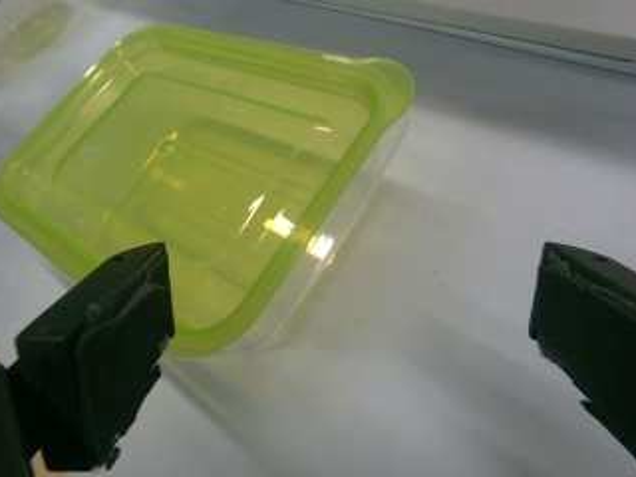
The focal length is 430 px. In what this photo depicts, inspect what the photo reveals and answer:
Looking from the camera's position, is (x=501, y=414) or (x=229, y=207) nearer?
(x=501, y=414)

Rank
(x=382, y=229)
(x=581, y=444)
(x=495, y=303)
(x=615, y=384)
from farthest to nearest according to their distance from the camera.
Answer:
(x=382, y=229)
(x=495, y=303)
(x=581, y=444)
(x=615, y=384)

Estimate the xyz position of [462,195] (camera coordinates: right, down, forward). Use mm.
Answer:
(55, -16, 166)

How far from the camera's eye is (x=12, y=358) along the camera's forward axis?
0.198 m

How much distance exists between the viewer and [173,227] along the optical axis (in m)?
0.194

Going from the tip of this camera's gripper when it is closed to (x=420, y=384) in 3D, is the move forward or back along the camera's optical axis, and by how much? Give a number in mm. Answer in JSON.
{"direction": "forward", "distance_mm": 27}

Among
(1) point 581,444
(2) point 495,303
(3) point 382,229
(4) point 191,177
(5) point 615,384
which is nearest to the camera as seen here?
(5) point 615,384

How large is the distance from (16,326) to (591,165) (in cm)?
25.9

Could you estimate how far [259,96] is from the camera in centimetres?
21.0

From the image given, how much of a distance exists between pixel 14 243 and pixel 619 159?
28.9 cm

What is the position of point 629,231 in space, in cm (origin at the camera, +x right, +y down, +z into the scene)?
(10.2, -0.2, 14.2)

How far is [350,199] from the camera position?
0.594 feet

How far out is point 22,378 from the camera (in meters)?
0.063

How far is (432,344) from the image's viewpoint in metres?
0.144

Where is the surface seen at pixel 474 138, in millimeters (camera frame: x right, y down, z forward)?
(64, -41, 177)

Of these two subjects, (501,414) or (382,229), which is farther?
(382,229)

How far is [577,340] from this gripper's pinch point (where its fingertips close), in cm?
5.4

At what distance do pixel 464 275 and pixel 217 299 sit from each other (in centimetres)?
9.4

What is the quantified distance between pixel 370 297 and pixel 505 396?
0.176 ft

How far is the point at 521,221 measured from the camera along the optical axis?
0.154 metres

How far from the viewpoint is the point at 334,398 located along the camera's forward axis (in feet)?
0.477

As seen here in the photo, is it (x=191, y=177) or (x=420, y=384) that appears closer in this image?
(x=420, y=384)

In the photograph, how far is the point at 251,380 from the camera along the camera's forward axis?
158mm

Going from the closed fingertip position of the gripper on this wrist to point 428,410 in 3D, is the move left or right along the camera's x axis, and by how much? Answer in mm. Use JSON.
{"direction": "right", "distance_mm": 27}

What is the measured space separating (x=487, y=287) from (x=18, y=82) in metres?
0.361

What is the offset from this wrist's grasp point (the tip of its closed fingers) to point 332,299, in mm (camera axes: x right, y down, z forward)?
(-2, 16, 50)

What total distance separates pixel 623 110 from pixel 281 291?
0.481 ft
